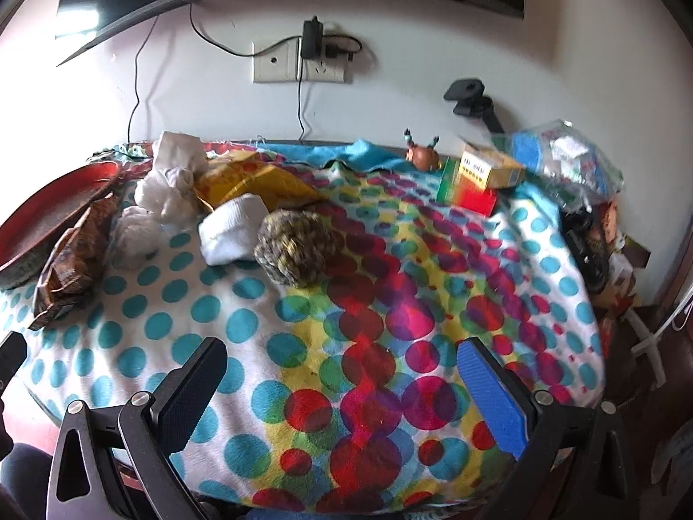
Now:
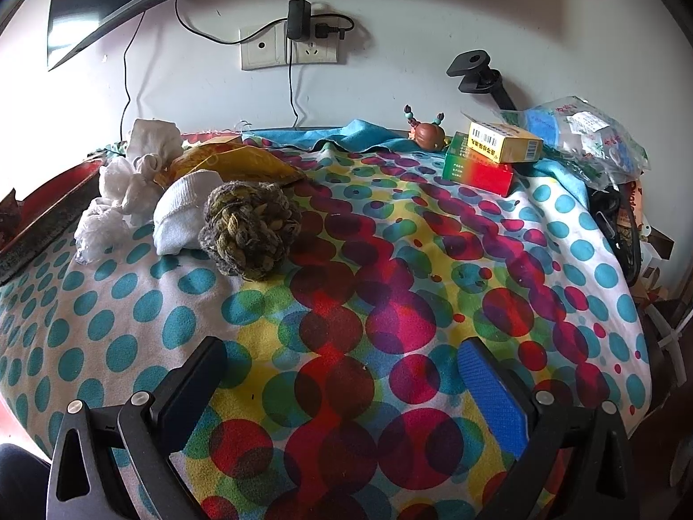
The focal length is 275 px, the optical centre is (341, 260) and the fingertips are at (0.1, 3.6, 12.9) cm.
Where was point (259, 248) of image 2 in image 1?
[310, 265]
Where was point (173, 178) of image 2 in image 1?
[210, 195]
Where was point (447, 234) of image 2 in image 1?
[440, 252]
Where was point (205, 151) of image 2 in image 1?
[234, 168]
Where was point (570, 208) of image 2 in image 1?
[543, 229]
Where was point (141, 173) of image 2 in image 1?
[175, 186]
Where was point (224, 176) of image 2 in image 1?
[264, 199]
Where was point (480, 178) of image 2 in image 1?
[468, 201]
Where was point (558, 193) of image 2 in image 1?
[534, 215]
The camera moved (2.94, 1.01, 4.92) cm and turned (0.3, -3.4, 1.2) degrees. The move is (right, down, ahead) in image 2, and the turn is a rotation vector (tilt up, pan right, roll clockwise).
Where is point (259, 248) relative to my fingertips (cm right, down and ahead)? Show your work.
Match in image 1: (310, 265)
Lens distortion: small
Corrected for the turn = (310, 265) rotated by (-0.3, 3.4, -1.2) degrees = (327, 267)
Disparity in x = 327 - 259 = 68 px
Pixels from centre = 327 - 341 = -14 px
Depth = (focal length * move right - pixels from centre * move ahead) / disparity = (275 * 2.94 - (-14) * 4.92) / 68 = (808.5 - (-68.88)) / 68 = 877.38 / 68 = 12.9 cm
Right of the camera ~ -4.0 cm
Down from the camera ~ -0.6 cm
Offset = (right, down, depth) - fingertips = (-4.0, -0.6, 12.9) - (0.1, 3.6, 12.9) = (-4.1, -4.2, 0.0) cm
Is that point where the fingertips would close? no
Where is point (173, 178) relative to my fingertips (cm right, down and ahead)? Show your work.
Match in image 1: (210, 195)
Lens distortion: too large to triangulate
Depth ~ 20.0 cm
Right of the camera ~ -14.6 cm
Down from the camera ~ -7.1 cm
Offset = (right, down, depth) - fingertips = (-14.6, -7.1, 20.0) - (0.1, 3.6, 12.9) = (-14.7, -10.7, 7.1) cm
Is that point where the fingertips would close? no
